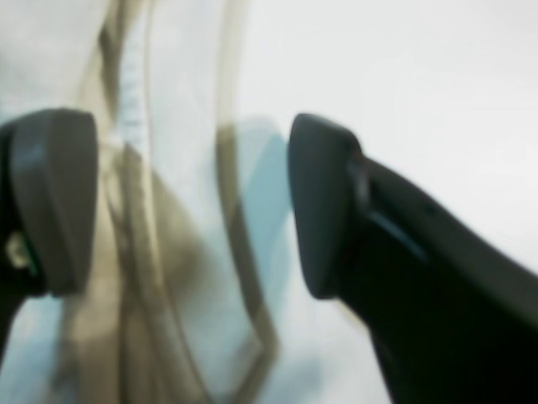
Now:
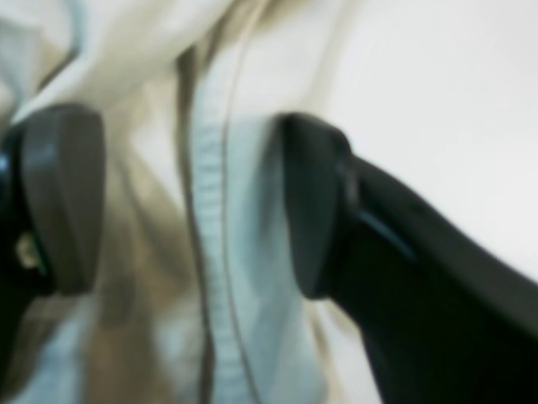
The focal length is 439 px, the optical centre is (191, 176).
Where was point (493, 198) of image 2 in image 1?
[408, 122]
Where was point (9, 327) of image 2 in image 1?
on the gripper
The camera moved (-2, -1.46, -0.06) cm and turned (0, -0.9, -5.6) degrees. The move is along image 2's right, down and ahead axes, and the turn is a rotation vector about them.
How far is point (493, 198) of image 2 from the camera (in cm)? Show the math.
Match in image 1: (408, 122)
Lens distortion: small
With the camera's turn undone = (408, 122) rotated by (0, 0.9, 5.6) degrees = (421, 144)
Shift in x = 421 - 493 = -72 px
Pixels from centre = 421 - 191 = 230 px
Depth = (focal length * move right - pixels from centre * move ahead) / shift = (439 * (-2) - 230 * (-0.06)) / (-72) = (-878 - (-13.8)) / (-72) = -864.2 / (-72) = 12.0 cm
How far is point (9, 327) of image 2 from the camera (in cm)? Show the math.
Match in image 1: it moves with the camera, so can't triangulate
Estimated depth ≈ 8.5 cm
